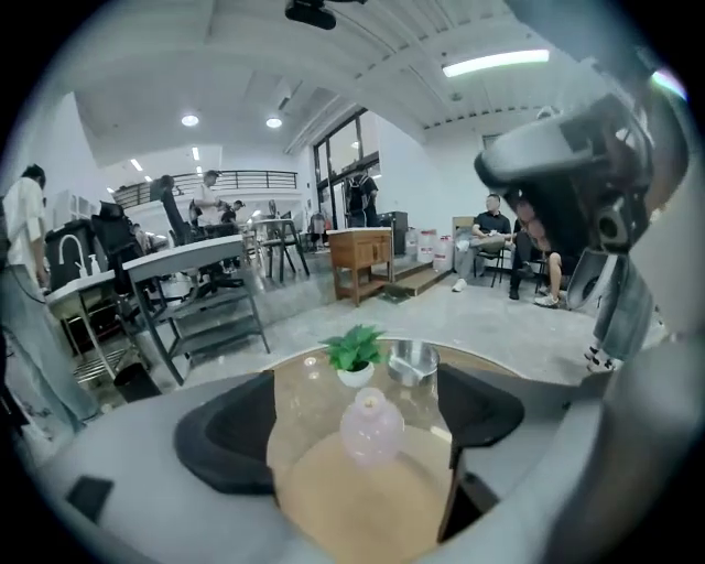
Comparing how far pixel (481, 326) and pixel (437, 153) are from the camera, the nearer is pixel (481, 326).
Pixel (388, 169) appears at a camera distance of 3.36 m.
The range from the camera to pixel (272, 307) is 1.39 m.
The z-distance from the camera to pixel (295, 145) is 4.99 m.
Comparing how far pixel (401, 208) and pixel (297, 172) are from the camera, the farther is pixel (297, 172).
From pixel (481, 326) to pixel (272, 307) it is 1.74 m.
